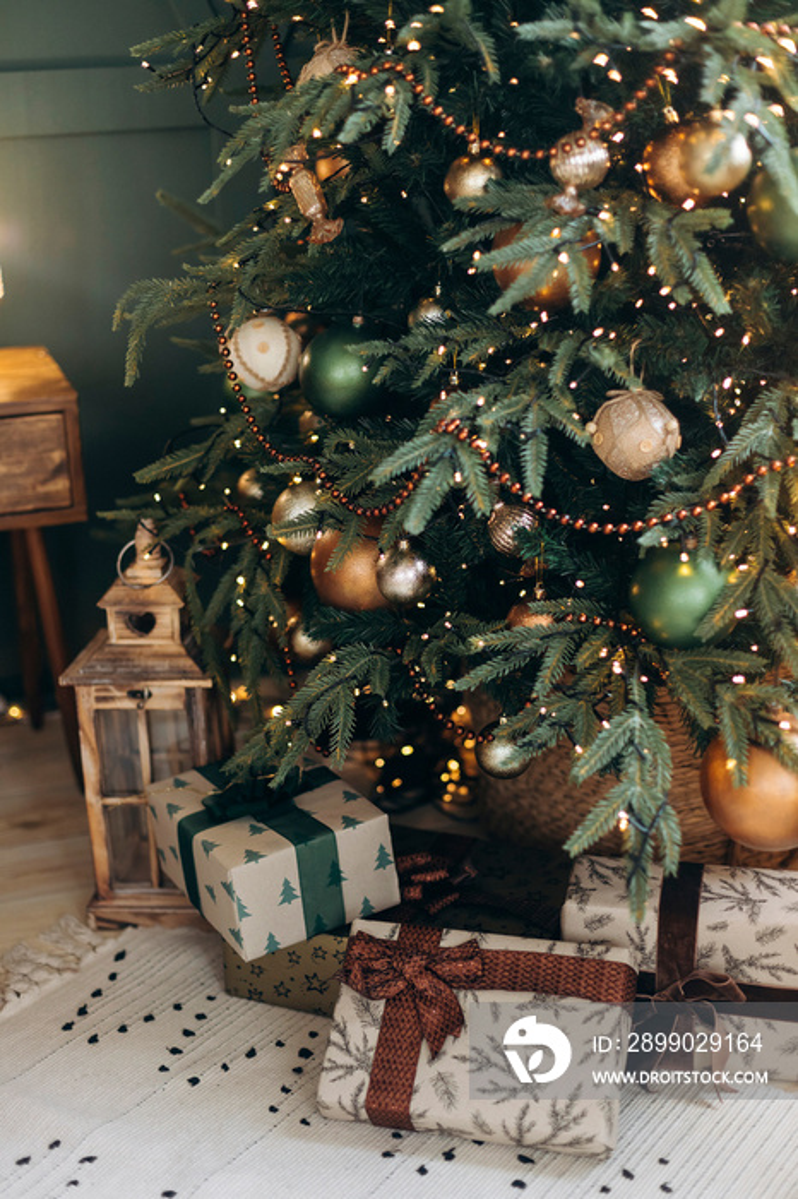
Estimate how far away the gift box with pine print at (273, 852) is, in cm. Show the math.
Edge pixels: (161, 863), (395, 863)
Real size ≈ 26.0 cm
Size in pixels = 395 - 161 = 234 px
Focal length ≈ 1070 px
Depth = focal length × real size / size in pixels = 1070 × 26.0 / 234 = 118.9 cm
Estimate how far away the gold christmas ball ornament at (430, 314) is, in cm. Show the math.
Edge pixels: (408, 315), (448, 315)
Real size ≈ 4.3 cm
Size in pixels = 448 - 408 = 40 px
Depth = focal length × real size / size in pixels = 1070 × 4.3 / 40 = 115.0 cm
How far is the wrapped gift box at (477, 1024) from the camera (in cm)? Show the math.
Edge pixels: (332, 1018), (626, 1056)
Real size ≈ 29.1 cm
Size in pixels = √((626 - 332)² + (1056 - 1018)²) = 296 px
Depth = focal length × real size / size in pixels = 1070 × 29.1 / 296 = 105.2 cm
